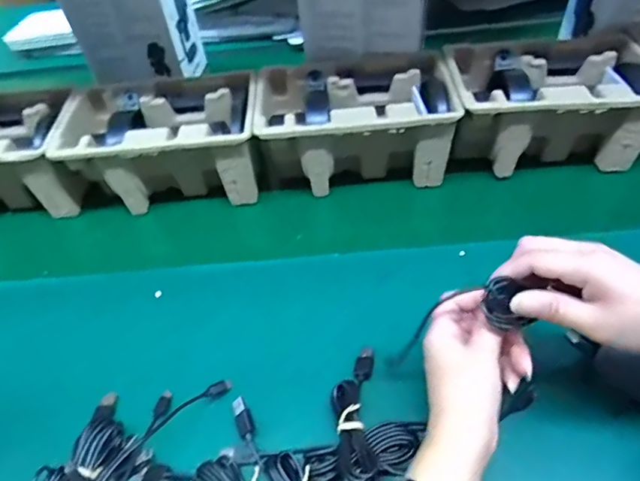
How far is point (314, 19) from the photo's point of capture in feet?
1.98

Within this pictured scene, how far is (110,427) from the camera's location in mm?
402

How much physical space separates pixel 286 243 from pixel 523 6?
1.998 ft

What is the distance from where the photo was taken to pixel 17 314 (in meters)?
0.53

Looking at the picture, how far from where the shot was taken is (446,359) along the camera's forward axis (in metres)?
0.34

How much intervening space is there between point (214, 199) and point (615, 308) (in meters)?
0.45

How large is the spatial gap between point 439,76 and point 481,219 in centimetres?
18.2

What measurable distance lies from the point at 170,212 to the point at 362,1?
1.126ft

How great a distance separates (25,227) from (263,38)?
528 mm

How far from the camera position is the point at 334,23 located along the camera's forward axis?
0.60 m

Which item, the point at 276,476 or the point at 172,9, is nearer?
the point at 276,476

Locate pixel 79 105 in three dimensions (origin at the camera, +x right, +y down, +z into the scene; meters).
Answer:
(-0.289, -0.162, 0.585)

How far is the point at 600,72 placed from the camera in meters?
0.57

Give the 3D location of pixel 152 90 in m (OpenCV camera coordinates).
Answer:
(-0.208, -0.187, 0.608)

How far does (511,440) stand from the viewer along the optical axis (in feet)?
1.29

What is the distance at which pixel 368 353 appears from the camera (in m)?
0.43

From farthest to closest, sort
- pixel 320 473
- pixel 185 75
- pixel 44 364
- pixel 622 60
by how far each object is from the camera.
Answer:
pixel 185 75 → pixel 622 60 → pixel 44 364 → pixel 320 473

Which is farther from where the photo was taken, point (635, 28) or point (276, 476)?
point (635, 28)

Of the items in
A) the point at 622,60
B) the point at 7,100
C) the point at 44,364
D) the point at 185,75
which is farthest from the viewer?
the point at 185,75

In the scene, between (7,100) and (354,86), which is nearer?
(354,86)

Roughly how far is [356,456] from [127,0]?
0.67 meters

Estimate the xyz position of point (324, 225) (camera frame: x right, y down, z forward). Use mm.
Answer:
(6, -19, 609)

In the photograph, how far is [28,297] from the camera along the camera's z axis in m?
0.53
